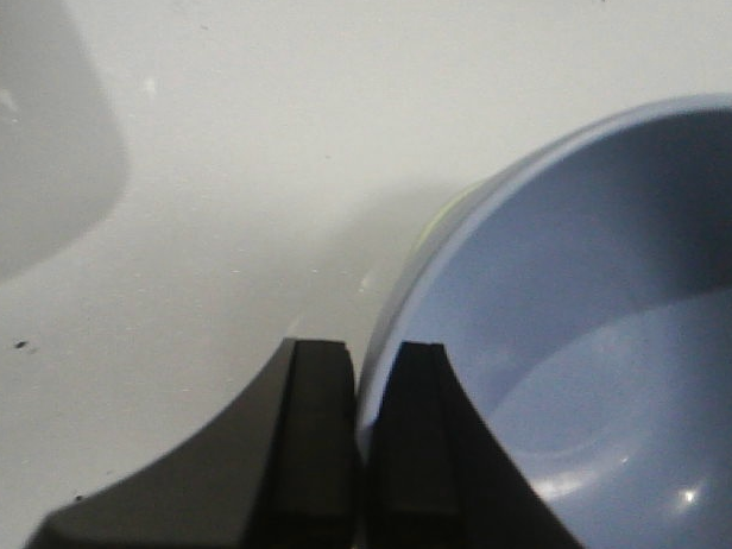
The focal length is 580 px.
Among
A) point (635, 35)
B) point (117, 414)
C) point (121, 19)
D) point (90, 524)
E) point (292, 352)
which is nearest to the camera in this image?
point (90, 524)

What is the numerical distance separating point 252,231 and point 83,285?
3.33 inches

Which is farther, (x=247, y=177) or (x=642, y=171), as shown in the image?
(x=247, y=177)

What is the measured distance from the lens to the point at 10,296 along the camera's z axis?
277 mm

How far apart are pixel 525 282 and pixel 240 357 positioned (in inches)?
7.12

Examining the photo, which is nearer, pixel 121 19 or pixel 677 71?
pixel 121 19

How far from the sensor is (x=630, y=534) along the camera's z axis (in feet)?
0.525

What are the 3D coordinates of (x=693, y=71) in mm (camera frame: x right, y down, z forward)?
(208, -129, 369)

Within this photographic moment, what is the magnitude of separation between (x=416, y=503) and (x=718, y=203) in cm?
11.5

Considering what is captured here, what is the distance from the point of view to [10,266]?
0.915 feet

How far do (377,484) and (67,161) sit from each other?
0.891ft

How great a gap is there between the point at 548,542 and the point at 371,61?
30.2 cm

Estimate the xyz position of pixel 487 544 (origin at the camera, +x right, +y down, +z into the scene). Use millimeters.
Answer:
(14, 31, 68)

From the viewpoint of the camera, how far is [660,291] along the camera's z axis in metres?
0.158

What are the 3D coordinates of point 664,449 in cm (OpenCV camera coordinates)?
(8.2, 4.8, 16.3)

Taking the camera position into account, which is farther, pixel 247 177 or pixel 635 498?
pixel 247 177

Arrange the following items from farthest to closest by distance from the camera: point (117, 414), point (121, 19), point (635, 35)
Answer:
1. point (635, 35)
2. point (121, 19)
3. point (117, 414)

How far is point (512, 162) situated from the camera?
336 mm

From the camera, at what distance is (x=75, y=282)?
0.284m

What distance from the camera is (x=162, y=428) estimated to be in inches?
11.11

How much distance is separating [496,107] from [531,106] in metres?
0.023

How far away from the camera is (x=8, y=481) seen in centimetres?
26.5

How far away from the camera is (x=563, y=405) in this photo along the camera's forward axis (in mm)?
163
